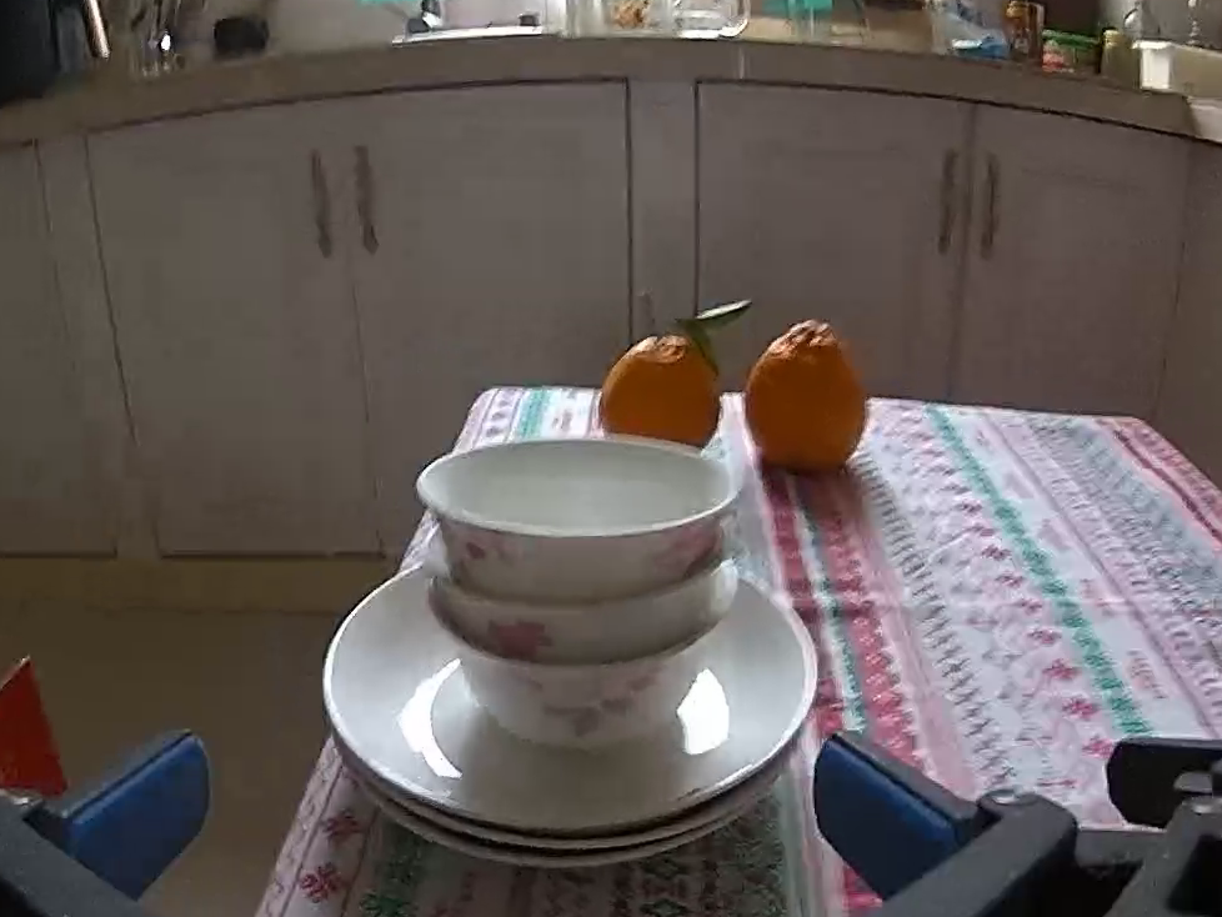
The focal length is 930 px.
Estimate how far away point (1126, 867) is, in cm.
7.5
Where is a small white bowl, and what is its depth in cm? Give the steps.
Pixel: (622, 629)
Opposite edges: (443, 623), (728, 607)
Apparent span = sqrt((728 - 443)**2 + (623 - 607)**2) = 285 px
Real span ~ 9.3 cm
Depth = focal length * real span / apparent span = 930 * 9.3 / 285 = 30.3 cm
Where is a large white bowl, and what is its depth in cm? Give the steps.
Pixel: (567, 550)
Opposite edges: (436, 519), (722, 519)
Apparent span = 722 - 436 = 286 px
Real span ~ 8.8 cm
Depth = focal length * real span / apparent span = 930 * 8.8 / 286 = 28.6 cm
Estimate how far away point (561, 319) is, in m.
1.212
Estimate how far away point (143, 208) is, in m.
1.159
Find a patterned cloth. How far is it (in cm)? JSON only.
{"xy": [1011, 595], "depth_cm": 44.2}
